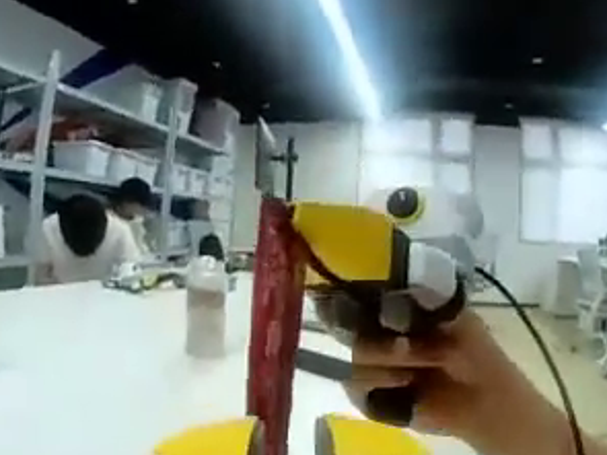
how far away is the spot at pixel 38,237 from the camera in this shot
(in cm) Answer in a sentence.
The spot at pixel 38,237 lies at roughly 223.7 cm from the camera.
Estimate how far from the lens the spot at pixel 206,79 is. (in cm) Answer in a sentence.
The spot at pixel 206,79 lies at roughly 450.6 cm from the camera.
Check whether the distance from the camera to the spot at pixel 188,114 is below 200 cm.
No.
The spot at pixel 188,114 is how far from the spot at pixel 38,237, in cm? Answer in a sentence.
As the crow flies, the spot at pixel 38,237 to the spot at pixel 188,114 is 221.5 cm.
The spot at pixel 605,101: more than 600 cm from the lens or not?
No.
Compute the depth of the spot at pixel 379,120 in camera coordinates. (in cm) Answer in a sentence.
The spot at pixel 379,120 has a depth from the camera of 531.3 cm.
